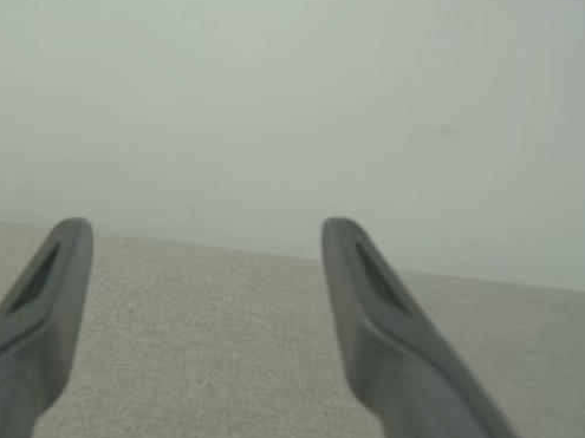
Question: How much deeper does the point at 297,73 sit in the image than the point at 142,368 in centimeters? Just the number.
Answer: 28.1

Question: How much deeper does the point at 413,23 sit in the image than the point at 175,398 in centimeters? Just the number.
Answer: 27.4

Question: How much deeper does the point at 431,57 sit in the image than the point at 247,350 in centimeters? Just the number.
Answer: 24.1

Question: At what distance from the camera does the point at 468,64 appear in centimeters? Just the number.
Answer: 59.8

